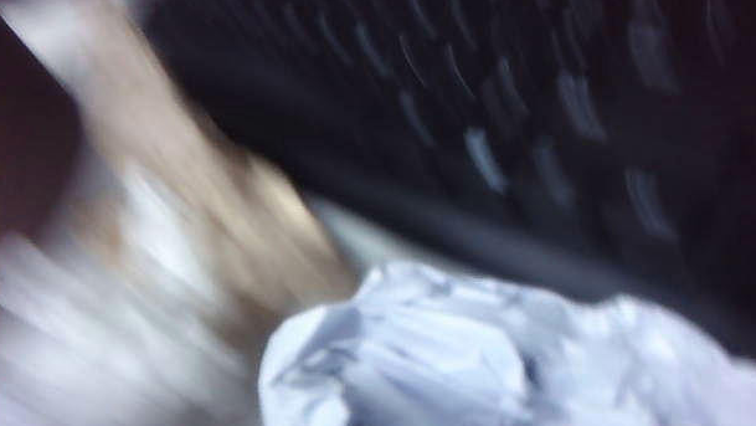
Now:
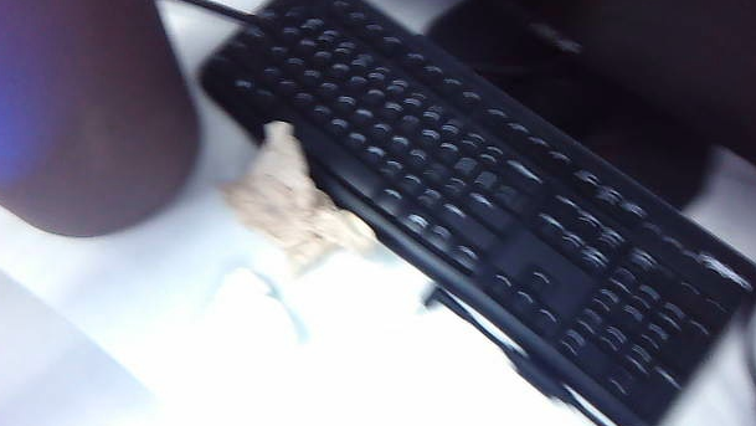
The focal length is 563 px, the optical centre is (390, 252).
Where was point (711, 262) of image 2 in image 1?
out of view
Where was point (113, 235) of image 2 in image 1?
out of view
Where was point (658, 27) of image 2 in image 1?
out of view
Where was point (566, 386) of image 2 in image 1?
out of view
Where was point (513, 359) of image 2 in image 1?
out of view
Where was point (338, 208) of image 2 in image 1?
[343, 215]
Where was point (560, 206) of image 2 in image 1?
out of view
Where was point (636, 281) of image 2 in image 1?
out of view
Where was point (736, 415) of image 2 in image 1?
out of view
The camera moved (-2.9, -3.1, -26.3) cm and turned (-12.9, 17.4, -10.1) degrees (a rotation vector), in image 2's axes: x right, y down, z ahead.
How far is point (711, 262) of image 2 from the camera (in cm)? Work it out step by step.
Match in image 1: out of view, so can't triangulate
Estimated depth ≈ 40.7 cm
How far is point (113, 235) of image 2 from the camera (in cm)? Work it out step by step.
Match in image 1: out of view, so can't triangulate
Estimated depth ≈ 44.1 cm
